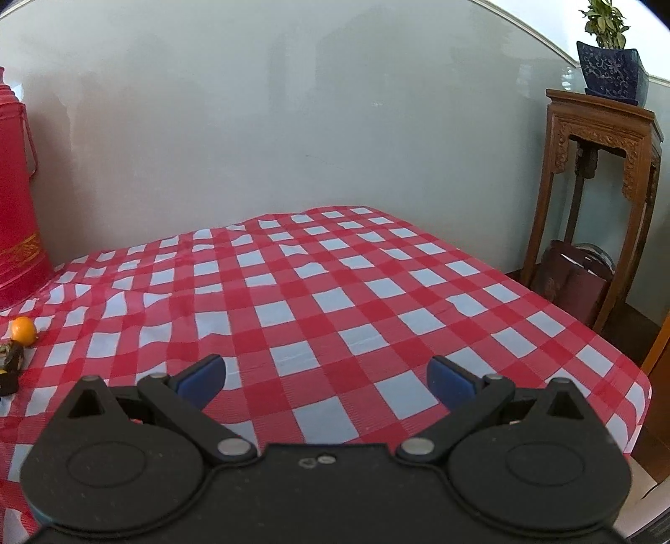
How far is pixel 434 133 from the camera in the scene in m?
0.583

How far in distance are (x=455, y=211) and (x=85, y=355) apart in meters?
0.749

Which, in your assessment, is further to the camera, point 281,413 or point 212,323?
point 212,323

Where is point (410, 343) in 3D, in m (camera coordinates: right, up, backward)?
(0.063, -0.046, -0.232)

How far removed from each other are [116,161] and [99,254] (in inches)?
6.02

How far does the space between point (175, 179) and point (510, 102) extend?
81.2 centimetres

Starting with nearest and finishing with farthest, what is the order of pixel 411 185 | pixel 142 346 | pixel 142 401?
pixel 142 401 < pixel 142 346 < pixel 411 185

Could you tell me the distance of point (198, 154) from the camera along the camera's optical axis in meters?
0.443

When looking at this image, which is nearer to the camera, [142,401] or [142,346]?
[142,401]

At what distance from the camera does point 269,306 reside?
0.281 meters

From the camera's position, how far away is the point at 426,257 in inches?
14.41

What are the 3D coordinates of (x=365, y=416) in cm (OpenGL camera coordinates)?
(2.3, -8.0, -17.4)

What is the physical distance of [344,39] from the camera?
43.5 centimetres

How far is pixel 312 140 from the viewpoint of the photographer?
50.5cm

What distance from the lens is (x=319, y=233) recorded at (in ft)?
1.465

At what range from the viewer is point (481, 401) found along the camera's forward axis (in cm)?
7.1

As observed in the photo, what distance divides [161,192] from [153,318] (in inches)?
11.03
